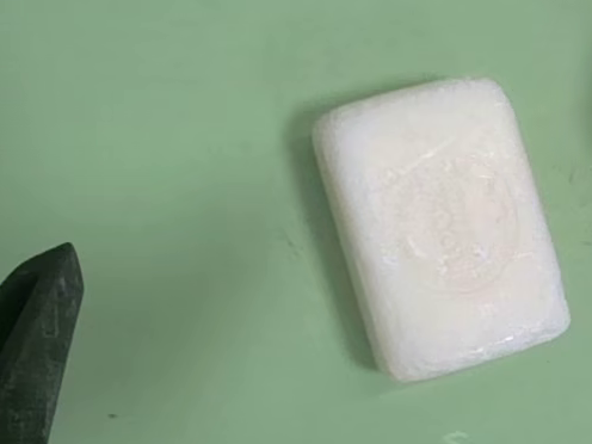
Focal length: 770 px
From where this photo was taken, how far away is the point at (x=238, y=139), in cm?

25.8 cm

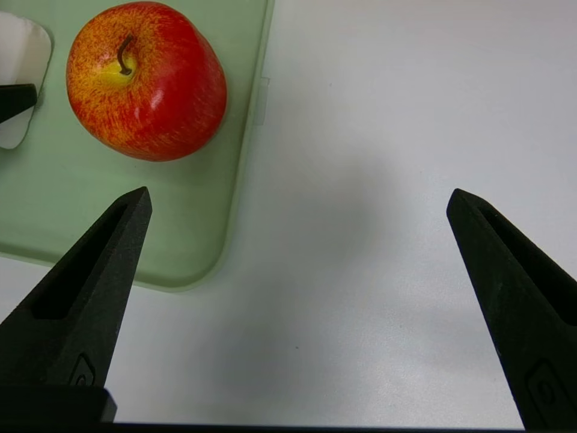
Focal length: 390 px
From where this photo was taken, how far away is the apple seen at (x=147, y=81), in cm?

17.6 cm

